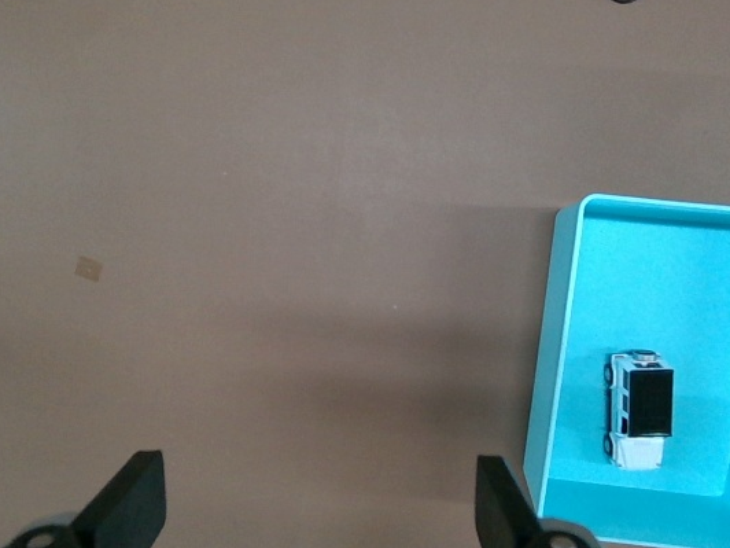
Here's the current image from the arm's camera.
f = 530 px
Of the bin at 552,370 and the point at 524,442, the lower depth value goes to the bin at 552,370.
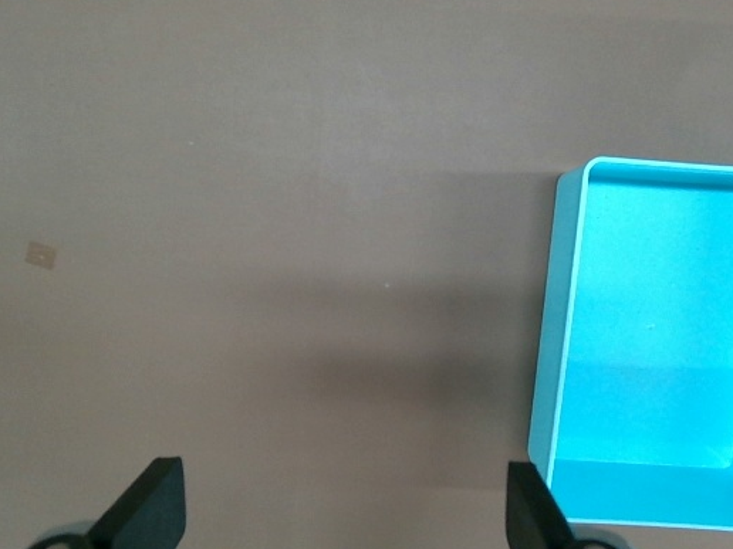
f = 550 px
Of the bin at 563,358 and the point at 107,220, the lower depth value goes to the bin at 563,358.
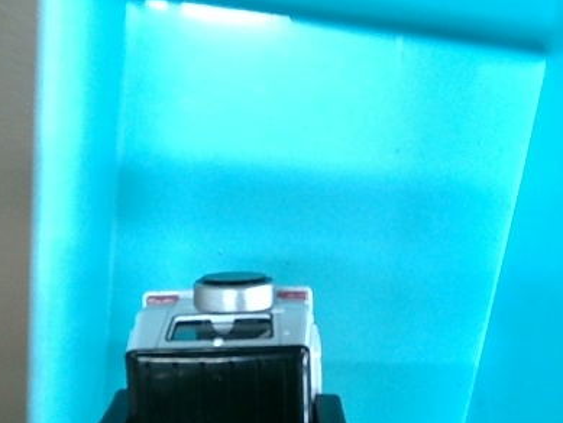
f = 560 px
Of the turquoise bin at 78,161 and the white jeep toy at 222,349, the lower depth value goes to the white jeep toy.
